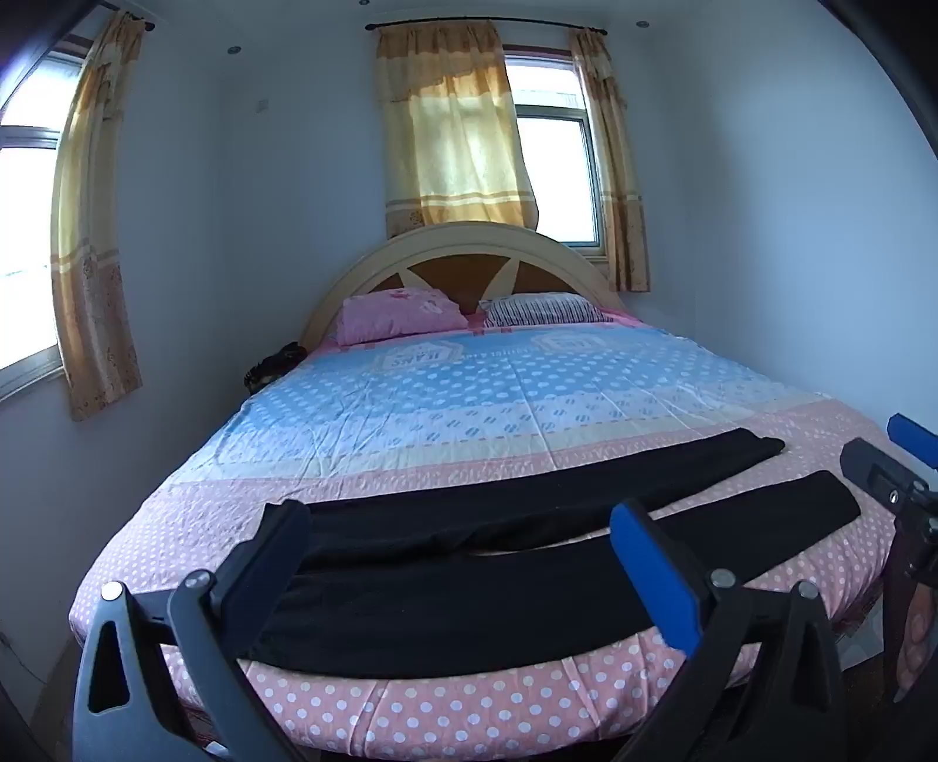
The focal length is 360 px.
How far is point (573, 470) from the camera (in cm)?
52.2
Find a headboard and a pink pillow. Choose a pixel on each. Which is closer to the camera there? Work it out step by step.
Headboard: at (470, 260), depth ≈ 188.3 cm
Pink pillow: at (392, 313), depth ≈ 156.0 cm
Depths: 156.0 < 188.3
Answer: pink pillow
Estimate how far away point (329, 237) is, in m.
1.842
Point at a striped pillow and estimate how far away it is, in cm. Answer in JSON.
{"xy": [522, 308], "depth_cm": 170.8}
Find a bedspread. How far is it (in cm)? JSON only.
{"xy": [499, 403], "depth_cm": 80.4}
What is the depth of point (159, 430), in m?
1.197
